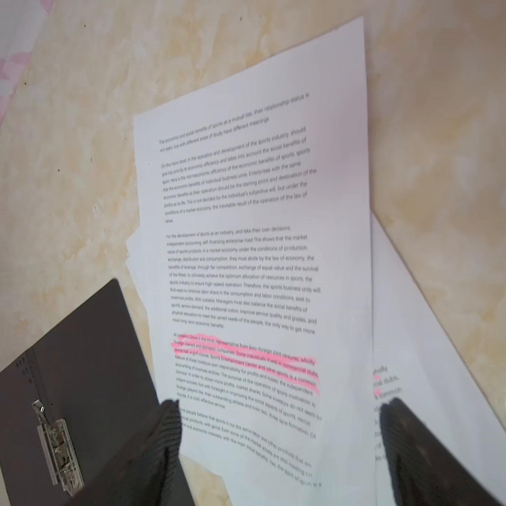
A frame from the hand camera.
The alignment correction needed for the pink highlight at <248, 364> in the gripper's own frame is 2 cm to the left and 8 cm down.
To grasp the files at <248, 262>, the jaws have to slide left.
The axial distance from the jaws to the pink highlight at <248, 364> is 10 cm.
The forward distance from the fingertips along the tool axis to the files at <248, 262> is 12 cm.
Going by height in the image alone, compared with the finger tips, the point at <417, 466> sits lower.
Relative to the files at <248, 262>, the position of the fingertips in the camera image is lower.
